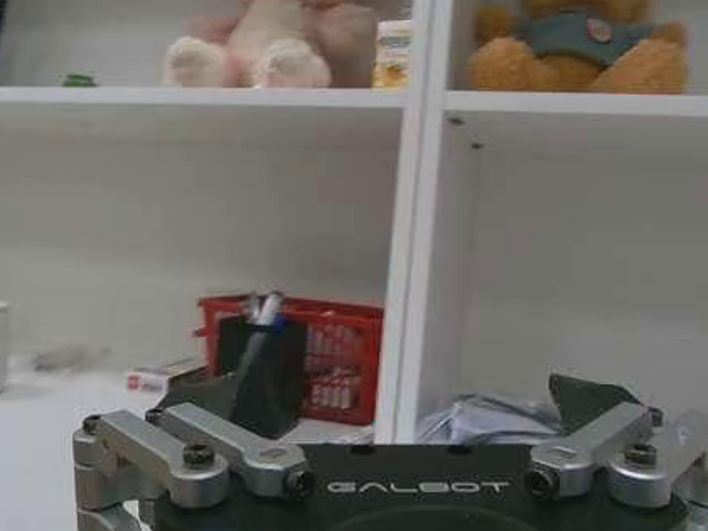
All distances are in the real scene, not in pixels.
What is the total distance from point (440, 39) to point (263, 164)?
39.0cm

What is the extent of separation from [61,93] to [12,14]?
0.469 m

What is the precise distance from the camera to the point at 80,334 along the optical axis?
1.036 metres

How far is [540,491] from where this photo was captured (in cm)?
13.1

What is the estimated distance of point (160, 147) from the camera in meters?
0.992

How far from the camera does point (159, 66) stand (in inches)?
39.15

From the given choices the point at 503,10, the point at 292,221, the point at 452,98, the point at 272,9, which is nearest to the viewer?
the point at 452,98

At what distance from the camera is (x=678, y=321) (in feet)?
2.513

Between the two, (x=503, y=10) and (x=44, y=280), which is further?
(x=44, y=280)

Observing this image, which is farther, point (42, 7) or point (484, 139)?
point (42, 7)

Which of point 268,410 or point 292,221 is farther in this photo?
point 292,221

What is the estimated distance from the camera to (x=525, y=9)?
2.558 feet

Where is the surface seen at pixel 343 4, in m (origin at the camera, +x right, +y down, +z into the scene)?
(-0.013, -0.318, 0.789)

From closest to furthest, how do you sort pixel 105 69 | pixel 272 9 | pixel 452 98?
1. pixel 452 98
2. pixel 272 9
3. pixel 105 69

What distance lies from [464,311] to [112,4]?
2.387 feet

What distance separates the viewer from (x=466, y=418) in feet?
2.019

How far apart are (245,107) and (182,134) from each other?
249 mm

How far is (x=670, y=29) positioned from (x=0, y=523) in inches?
29.19

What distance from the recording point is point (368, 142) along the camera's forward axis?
2.732 feet

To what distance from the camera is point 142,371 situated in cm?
79.6

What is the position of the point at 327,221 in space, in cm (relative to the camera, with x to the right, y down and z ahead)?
(-3.6, -6.1, 90.7)

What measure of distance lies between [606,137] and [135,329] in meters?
0.713

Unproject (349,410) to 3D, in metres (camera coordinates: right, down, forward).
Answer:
(-0.005, 0.156, 0.721)
